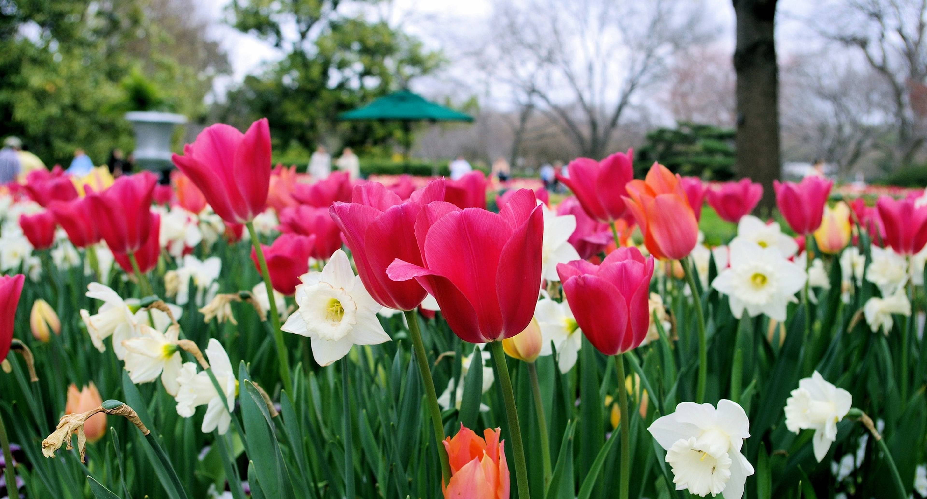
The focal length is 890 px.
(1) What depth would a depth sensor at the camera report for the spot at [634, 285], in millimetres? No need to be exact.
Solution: Around 706 mm.
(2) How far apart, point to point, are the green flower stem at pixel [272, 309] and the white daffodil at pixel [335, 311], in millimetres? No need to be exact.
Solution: About 104 mm, straight-line.
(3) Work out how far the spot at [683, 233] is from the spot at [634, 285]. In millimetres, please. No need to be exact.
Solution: Around 112 mm, point to point.
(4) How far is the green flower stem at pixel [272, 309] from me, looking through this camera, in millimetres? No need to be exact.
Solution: Approximately 792 mm.
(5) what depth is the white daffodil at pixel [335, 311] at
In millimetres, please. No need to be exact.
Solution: Looks like 712 mm.
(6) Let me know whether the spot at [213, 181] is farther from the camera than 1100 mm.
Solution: no
